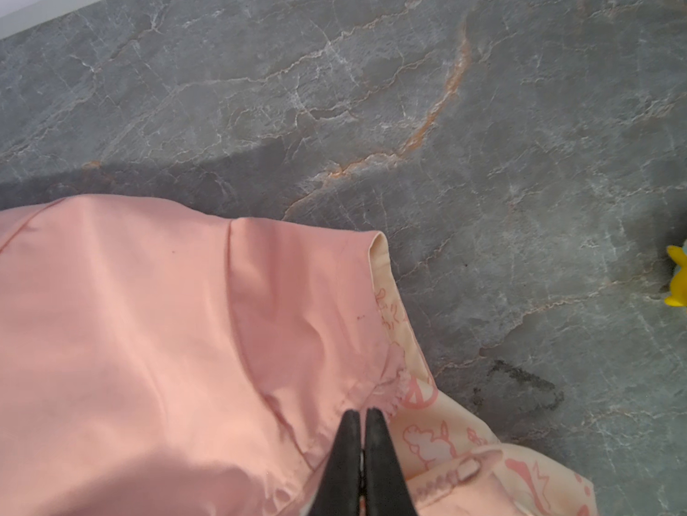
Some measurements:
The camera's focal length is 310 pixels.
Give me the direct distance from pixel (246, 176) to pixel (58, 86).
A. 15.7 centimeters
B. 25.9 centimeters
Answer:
A.
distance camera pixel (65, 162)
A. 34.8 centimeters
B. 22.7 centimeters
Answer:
B.
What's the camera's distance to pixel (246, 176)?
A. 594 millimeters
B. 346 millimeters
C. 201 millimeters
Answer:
C.
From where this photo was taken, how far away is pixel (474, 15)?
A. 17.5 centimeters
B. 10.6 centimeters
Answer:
A.
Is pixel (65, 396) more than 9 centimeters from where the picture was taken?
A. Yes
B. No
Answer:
A.
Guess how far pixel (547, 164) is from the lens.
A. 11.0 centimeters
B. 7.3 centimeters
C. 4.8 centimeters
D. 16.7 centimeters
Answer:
D.
